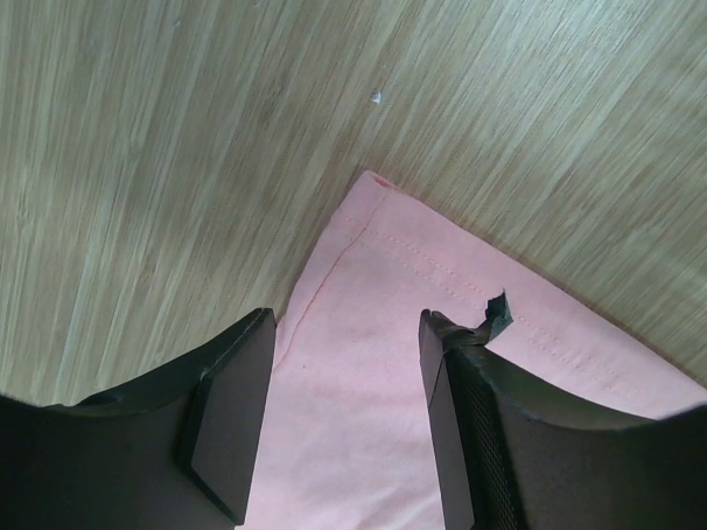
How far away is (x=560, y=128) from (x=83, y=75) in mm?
162

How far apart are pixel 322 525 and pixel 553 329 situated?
0.17 m

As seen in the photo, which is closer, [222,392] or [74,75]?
[222,392]

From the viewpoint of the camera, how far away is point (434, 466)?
0.23 meters

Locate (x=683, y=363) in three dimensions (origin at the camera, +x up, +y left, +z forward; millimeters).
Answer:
(-42, -140, 191)

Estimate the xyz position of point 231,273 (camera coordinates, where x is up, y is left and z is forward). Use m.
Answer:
(-0.004, 0.050, 0.186)

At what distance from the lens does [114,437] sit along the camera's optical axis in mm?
52

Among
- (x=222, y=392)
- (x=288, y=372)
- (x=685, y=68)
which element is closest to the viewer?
(x=222, y=392)

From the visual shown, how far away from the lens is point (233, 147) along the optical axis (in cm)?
16.2

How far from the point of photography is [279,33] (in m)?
0.14

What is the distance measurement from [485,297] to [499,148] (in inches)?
2.30

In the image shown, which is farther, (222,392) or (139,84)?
(139,84)

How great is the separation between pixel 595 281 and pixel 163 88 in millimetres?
173

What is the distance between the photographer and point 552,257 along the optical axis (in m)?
0.17

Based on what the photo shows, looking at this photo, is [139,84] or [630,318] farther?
[630,318]

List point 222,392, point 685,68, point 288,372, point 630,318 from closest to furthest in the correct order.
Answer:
point 222,392 < point 685,68 < point 630,318 < point 288,372

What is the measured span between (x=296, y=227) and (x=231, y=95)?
0.168 feet

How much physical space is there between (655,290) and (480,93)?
10.4 cm

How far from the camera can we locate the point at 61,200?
0.18 m

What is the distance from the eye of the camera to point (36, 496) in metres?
0.04

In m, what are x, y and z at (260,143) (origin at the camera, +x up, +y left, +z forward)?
(0.043, 0.033, 0.161)

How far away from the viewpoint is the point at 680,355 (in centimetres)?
18.9

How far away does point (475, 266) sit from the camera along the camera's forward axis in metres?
0.17
